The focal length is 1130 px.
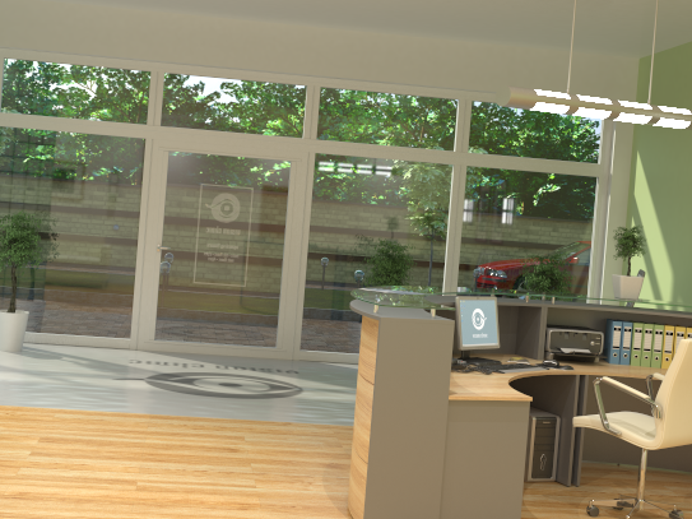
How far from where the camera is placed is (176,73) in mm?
11678

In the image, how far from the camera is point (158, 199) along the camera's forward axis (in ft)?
38.4

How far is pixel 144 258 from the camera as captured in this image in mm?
11720

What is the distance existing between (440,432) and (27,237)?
6518 millimetres

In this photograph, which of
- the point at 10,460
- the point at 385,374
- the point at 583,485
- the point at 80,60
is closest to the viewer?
the point at 385,374

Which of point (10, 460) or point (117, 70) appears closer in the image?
point (10, 460)

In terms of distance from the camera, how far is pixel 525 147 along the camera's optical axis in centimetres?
1224

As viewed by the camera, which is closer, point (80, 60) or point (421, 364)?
point (421, 364)

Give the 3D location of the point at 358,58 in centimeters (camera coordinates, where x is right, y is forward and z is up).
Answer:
(13, 1182, 211)

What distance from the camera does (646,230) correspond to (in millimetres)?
11736

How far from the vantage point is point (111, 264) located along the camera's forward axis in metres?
11.7

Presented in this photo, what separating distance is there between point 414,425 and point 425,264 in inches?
266

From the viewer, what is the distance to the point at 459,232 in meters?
12.2

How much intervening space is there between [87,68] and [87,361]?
3.10 m

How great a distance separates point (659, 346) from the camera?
7.53m

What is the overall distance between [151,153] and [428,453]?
273 inches

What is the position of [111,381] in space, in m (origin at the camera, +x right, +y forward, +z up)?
(-1.98, 9.53, -1.03)

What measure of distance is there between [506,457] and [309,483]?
133 cm

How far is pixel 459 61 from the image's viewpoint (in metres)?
12.0

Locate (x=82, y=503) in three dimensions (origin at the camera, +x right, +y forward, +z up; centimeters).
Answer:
(-133, 567, -122)

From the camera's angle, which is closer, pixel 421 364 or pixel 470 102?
pixel 421 364

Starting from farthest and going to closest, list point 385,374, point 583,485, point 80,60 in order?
point 80,60
point 583,485
point 385,374

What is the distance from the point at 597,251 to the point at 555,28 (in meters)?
2.73
